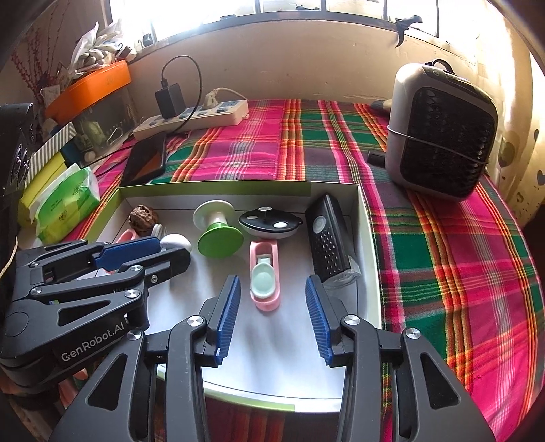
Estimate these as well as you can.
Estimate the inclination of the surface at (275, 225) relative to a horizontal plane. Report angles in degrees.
19
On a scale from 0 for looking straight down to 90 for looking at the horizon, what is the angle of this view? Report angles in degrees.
41
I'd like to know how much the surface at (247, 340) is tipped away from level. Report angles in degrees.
1
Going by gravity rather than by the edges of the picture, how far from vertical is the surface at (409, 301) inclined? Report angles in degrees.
90
